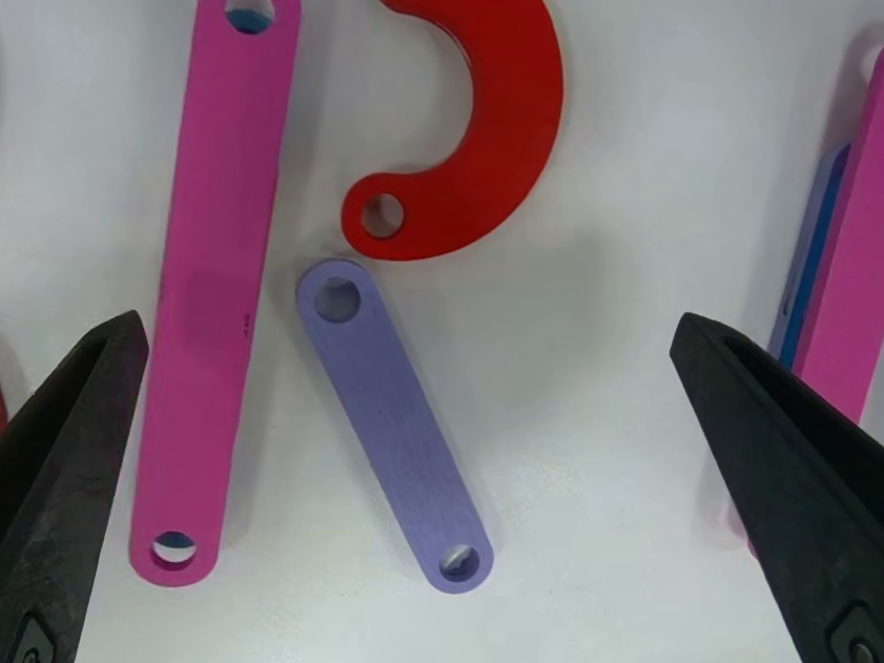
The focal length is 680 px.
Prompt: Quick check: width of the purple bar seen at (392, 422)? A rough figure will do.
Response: Maybe 2 cm.

